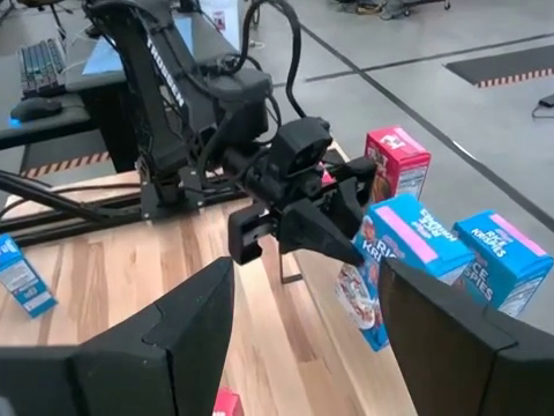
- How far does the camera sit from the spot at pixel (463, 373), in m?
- It's 0.067 m away.
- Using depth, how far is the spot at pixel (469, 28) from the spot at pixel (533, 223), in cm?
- Straight line: 294.4 cm.
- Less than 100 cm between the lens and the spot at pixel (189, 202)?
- yes
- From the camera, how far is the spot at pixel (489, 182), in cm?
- I'd say 213.3 cm.
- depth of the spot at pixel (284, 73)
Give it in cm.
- Looks like 321.6 cm.
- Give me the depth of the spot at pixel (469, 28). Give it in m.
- I'd say 3.938 m.
